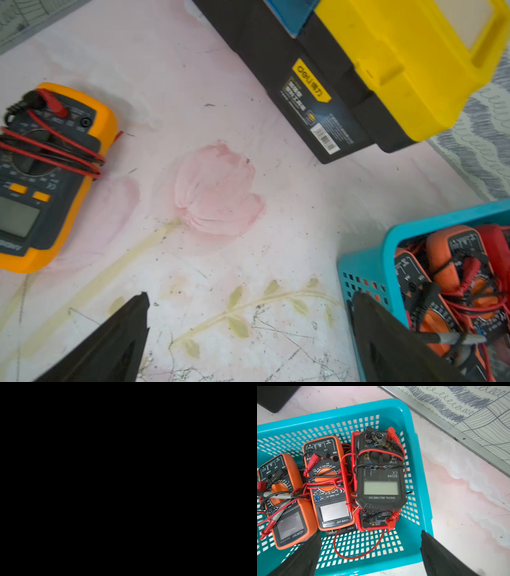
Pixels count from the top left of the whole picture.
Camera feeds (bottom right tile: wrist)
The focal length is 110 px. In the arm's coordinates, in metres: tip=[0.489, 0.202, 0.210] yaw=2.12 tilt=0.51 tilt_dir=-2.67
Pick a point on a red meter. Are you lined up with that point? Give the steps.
Red meter: at (375, 522)
Going straight down, the gripper lands at: (367, 513)
Gap right in the image: about 0.013 m
Gap up in the image: about -0.016 m
Image right, in the arm's axes = (cos(yaw), sin(yaw)) = (cos(2.12), sin(2.12)) = (-0.522, 0.853)
Image up, in the arm's axes = (-sin(yaw), cos(yaw)) = (-0.853, -0.522)
Move = gap right * image right + gap up * image up = 0.013 * (-0.522, 0.853) + (-0.016) * (-0.853, -0.522) = (0.007, 0.019) m
New position = tip + move = (0.489, 0.202) + (0.007, 0.019) = (0.496, 0.221) m
Distance to move = sqrt(0.007^2 + 0.019^2) = 0.02025 m
Lined up (within 0.02 m)? 0.02025 >= 0.02, so no
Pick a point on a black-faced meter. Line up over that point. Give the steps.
Black-faced meter: at (380, 478)
Going straight down, the gripper lands at: (367, 513)
Gap right in the image: about 0.016 m
Gap up in the image: about 0.053 m
Image right, in the arm's axes = (cos(yaw), sin(yaw)) = (cos(2.12), sin(2.12)) = (-0.522, 0.853)
Image up, in the arm's axes = (-sin(yaw), cos(yaw)) = (-0.853, -0.522)
Move = gap right * image right + gap up * image up = 0.016 * (-0.522, 0.853) + 0.053 * (-0.853, -0.522) = (-0.054, -0.014) m
New position = tip + move = (0.489, 0.202) + (-0.054, -0.014) = (0.435, 0.188) m
Distance to move = sqrt((-0.054)^2 + (-0.014)^2) = 0.056 m
Lined up before moving (within 0.02 m)? 0.056 >= 0.02, so no
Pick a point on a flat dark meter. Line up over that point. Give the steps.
Flat dark meter: at (340, 532)
Going straight down, the gripper lands at: (367, 513)
Gap right in the image: about -0.062 m
Gap up in the image: about -0.059 m
Image right, in the arm's axes = (cos(yaw), sin(yaw)) = (cos(2.12), sin(2.12)) = (-0.522, 0.853)
Image up, in the arm's axes = (-sin(yaw), cos(yaw)) = (-0.853, -0.522)
Move = gap right * image right + gap up * image up = -0.062 * (-0.522, 0.853) + (-0.059) * (-0.853, -0.522) = (0.083, -0.022) m
New position = tip + move = (0.489, 0.202) + (0.083, -0.022) = (0.572, 0.180) m
Distance to move = sqrt(0.083^2 + (-0.022)^2) = 0.086 m
Lined up before moving (within 0.02 m)? 0.086 >= 0.02, so no
